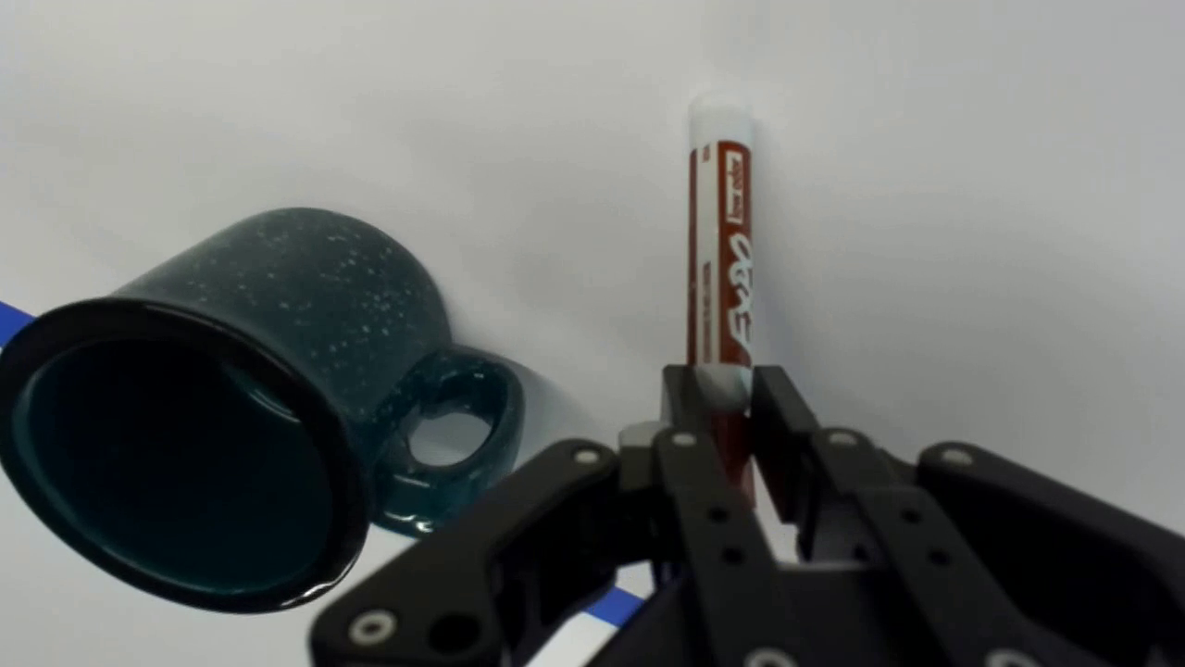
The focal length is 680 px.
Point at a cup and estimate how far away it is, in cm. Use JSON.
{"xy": [219, 395], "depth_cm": 24.9}
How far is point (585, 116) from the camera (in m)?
0.22
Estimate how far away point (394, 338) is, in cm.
21.1
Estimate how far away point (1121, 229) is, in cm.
22.1
